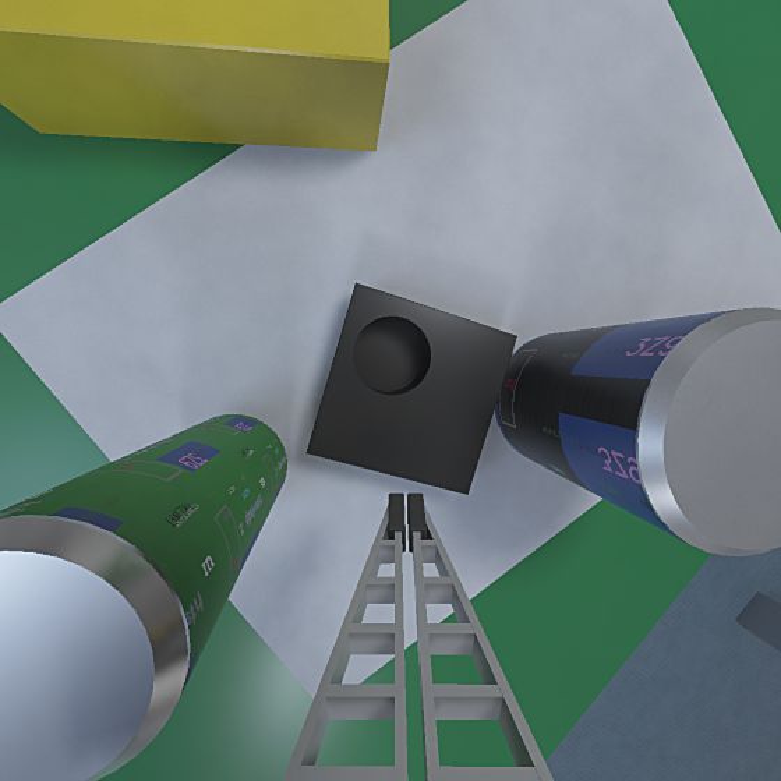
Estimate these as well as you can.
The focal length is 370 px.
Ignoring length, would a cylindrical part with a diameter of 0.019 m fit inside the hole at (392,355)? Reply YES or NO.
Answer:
YES
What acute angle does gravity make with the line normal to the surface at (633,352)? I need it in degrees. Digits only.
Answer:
90
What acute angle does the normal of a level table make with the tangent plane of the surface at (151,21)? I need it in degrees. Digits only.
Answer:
90
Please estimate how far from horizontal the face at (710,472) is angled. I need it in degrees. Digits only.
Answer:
0
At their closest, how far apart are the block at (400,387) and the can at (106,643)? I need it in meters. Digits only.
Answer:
0.013
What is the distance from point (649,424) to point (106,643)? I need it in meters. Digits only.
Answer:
0.131
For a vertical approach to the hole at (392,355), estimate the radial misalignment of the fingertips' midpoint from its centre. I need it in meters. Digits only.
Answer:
0.050
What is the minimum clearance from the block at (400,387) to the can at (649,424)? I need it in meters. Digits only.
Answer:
0.005
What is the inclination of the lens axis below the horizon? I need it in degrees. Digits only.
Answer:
81
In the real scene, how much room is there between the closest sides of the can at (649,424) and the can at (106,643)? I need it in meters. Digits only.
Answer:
0.114
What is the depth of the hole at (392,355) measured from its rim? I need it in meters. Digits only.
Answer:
0.020
